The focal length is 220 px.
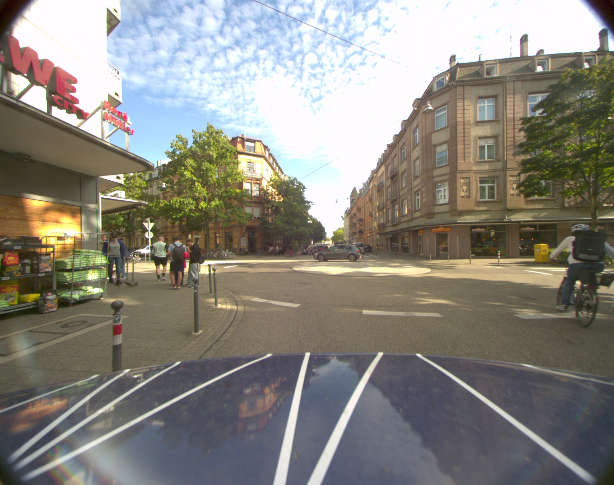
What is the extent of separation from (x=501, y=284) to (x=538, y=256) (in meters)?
10.7

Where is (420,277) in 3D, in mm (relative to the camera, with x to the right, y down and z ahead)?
(4939, 1455, 9523)

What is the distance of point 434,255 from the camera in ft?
67.1

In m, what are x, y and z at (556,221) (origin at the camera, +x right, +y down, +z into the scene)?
(19.59, -1.86, 17.03)

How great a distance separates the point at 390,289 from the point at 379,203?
36.8 m

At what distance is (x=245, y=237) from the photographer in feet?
109

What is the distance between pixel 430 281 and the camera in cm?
867

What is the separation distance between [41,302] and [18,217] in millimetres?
1959

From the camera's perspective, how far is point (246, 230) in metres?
33.2

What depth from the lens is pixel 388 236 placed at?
3304cm

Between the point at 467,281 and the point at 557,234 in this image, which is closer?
the point at 467,281

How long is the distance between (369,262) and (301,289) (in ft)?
33.4

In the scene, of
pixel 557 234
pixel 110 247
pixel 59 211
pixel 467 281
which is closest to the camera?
pixel 59 211

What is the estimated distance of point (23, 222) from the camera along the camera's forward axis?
15.6 feet

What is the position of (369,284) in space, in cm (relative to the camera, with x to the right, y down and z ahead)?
(232, 150, 820)

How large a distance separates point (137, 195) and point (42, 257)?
41260 mm

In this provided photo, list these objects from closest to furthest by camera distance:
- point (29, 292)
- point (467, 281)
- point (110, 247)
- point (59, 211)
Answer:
point (29, 292) → point (59, 211) → point (110, 247) → point (467, 281)

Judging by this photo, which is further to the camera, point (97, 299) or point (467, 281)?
point (467, 281)

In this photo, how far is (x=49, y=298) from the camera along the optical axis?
4.92 m

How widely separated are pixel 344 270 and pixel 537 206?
19.2 metres

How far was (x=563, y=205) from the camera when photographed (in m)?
18.0

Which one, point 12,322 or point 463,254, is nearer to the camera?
point 12,322

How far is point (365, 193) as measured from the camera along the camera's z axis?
56.1 metres
